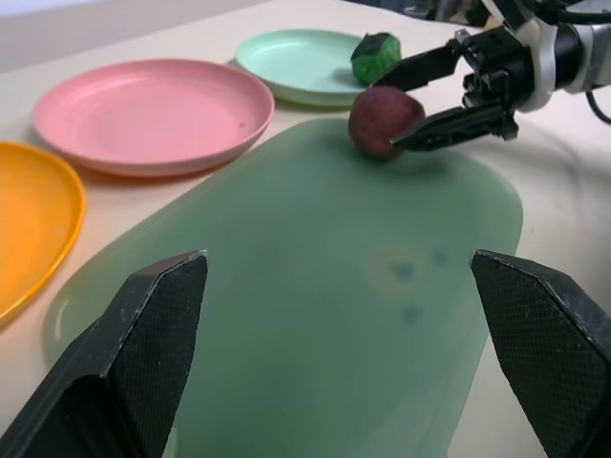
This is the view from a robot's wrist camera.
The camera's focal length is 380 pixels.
- What distance is pixel (148, 232) from the camera at? Answer in metres.
- 0.242 m
- How far away from the viewer does pixel (281, 87) sit? Answer in metres.
- 0.365 m
- Find the distance between pixel (530, 156) and pixel (281, 87). Answer in metres.
- 0.241 m
- Q: distance between pixel (206, 87) and pixel (148, 232)? Answer in metres.
- 0.206 m
